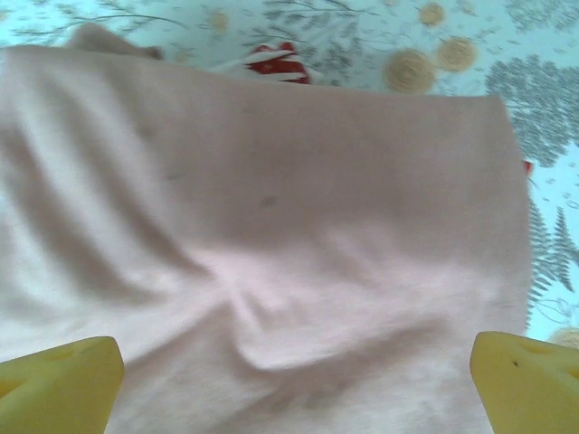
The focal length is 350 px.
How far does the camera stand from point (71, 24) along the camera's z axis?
281 millimetres

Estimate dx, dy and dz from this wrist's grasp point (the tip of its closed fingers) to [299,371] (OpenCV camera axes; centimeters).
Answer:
(0.2, 3.1, 5.8)

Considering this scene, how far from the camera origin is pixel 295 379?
150 mm

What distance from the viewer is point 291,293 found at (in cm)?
15.0

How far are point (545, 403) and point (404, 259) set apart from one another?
82 millimetres

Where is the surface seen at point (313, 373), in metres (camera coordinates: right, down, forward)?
(0.009, 0.068, 0.151)

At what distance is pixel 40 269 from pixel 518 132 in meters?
0.313

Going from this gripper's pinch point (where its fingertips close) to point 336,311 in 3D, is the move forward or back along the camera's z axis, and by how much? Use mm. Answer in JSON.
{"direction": "forward", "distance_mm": 57}

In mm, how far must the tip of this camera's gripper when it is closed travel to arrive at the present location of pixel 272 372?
66

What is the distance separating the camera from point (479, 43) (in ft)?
0.909

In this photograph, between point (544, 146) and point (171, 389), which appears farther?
point (544, 146)

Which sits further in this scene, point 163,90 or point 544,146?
point 544,146

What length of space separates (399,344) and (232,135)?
0.375 feet

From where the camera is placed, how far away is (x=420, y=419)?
14.6 cm

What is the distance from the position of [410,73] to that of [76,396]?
28.5 centimetres

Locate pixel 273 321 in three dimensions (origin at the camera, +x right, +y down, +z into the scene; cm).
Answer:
(-0.8, 4.5, 15.1)

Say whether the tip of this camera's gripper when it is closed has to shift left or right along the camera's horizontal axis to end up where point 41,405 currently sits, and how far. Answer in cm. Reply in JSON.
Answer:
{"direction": "left", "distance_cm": 4.8}

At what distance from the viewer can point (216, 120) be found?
14.7 centimetres

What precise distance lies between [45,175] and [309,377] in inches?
5.32

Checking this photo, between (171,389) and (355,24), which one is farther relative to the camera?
(355,24)

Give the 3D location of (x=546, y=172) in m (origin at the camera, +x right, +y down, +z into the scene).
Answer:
(0.192, -0.033, 0.263)

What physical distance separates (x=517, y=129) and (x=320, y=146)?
0.661 feet

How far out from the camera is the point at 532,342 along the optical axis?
0.083 metres

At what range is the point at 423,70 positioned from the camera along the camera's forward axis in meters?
0.274

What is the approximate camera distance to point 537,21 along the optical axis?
27.9 cm
